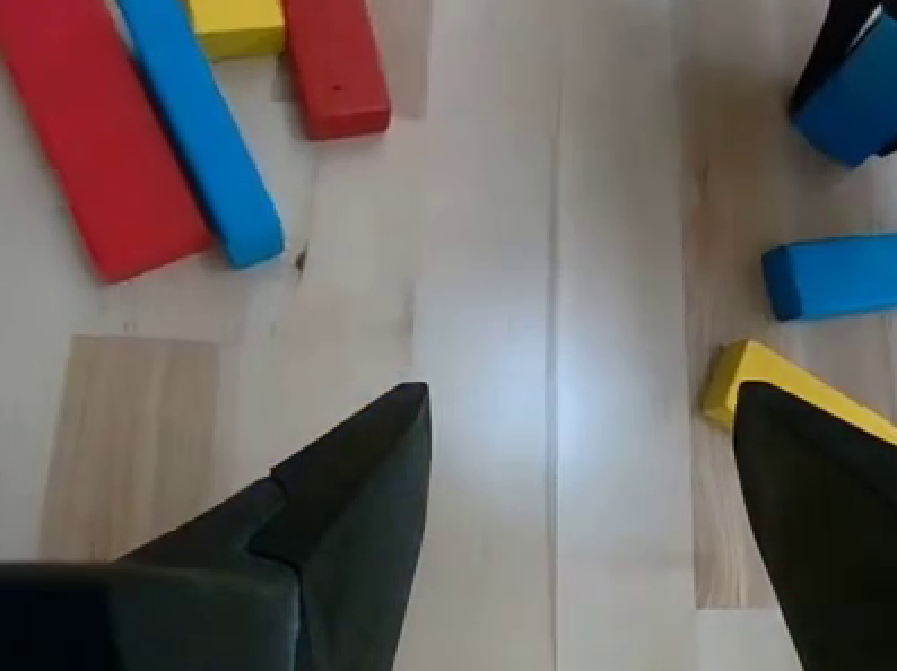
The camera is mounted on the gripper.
[request] which way sideways does the small solid red rectangular block at <333, 50> need to go in the picture to line up with the gripper?
[reply] right
[request] Which way — right or left — should the gripper move to line up with the blue block at <172, 62>?
[reply] left
